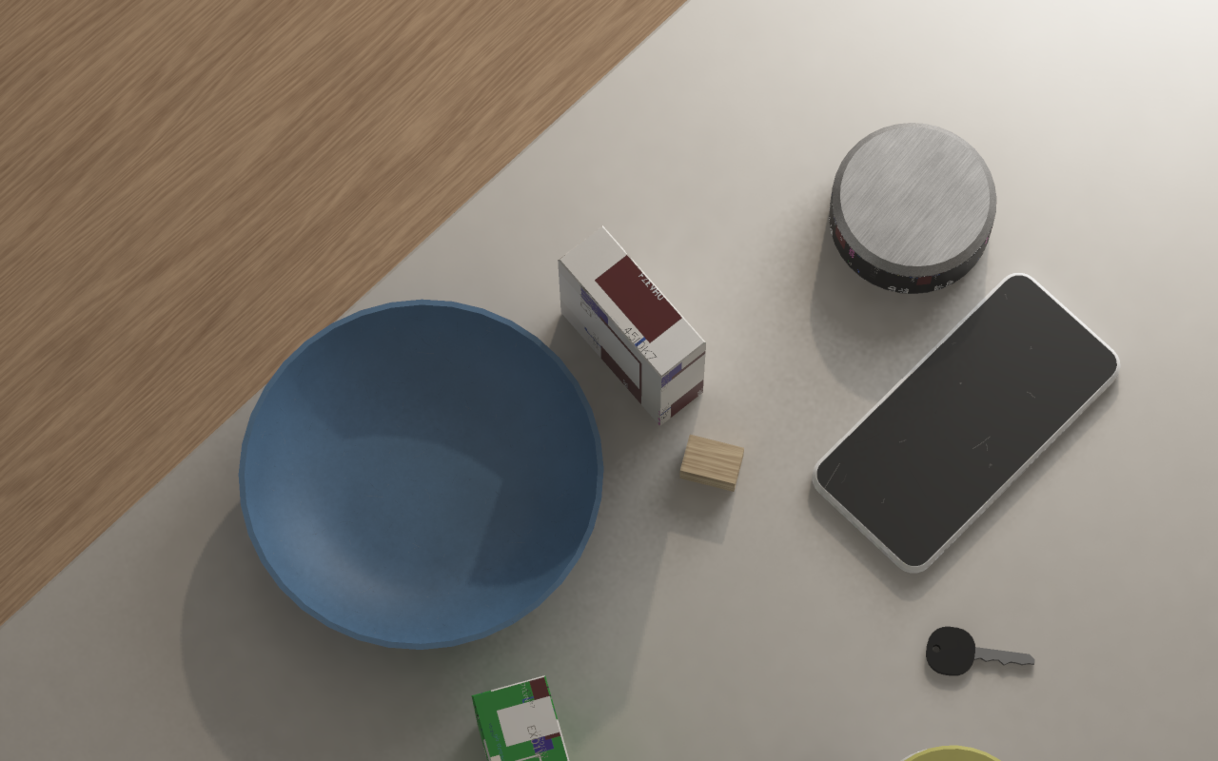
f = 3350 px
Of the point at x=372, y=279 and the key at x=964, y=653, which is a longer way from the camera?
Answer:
The point at x=372, y=279
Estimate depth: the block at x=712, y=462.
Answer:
170 cm
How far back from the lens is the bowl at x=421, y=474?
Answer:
171 cm
